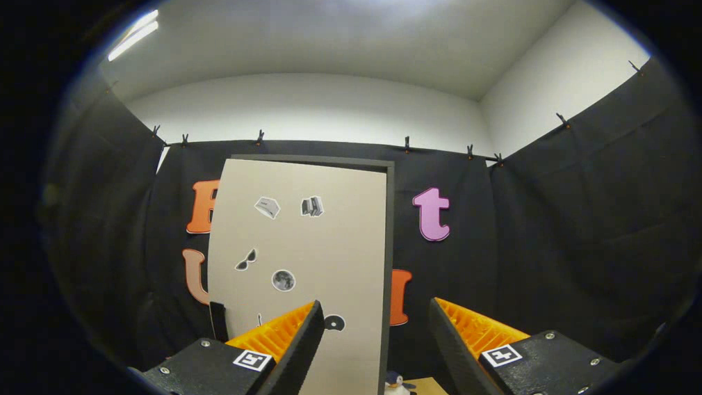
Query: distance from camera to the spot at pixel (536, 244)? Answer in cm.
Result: 83.3 cm
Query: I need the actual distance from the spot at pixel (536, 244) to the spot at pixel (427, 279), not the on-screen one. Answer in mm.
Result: 614 mm
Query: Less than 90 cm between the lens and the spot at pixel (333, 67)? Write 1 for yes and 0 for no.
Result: 0
